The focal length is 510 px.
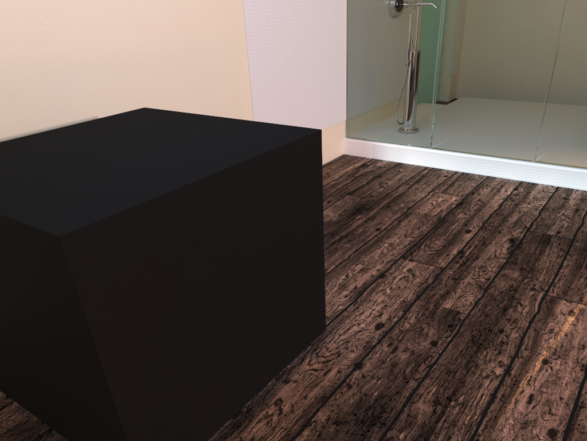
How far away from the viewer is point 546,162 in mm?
3148

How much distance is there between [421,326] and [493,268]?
58cm

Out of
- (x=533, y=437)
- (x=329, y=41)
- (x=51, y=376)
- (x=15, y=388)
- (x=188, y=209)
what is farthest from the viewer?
(x=329, y=41)

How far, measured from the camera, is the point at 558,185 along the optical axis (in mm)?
3142

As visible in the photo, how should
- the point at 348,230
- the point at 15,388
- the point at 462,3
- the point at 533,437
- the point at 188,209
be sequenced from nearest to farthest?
the point at 188,209, the point at 533,437, the point at 15,388, the point at 348,230, the point at 462,3

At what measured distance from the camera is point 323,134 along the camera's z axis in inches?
143

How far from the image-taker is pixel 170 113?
72.1 inches

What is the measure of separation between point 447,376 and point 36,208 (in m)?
1.32

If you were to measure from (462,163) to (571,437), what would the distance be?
2.29 meters

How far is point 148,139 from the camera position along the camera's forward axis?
1505 millimetres

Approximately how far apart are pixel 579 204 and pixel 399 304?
1527mm

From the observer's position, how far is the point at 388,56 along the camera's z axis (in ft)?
11.3

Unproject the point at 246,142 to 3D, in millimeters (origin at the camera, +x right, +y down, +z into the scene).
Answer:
(-133, -275, 1425)

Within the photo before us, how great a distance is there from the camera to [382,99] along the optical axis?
3607 mm

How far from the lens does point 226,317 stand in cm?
139

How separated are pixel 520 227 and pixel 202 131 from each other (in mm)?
1835

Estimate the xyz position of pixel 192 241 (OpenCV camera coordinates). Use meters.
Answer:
(-0.24, 0.00, 1.19)

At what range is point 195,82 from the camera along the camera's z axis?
254 centimetres

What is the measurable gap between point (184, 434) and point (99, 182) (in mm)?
717

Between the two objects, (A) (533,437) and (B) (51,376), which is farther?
(A) (533,437)

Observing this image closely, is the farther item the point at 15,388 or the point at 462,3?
the point at 462,3

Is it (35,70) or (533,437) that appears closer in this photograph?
(533,437)

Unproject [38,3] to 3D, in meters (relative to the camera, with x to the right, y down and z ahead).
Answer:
(-0.93, -0.87, 1.85)
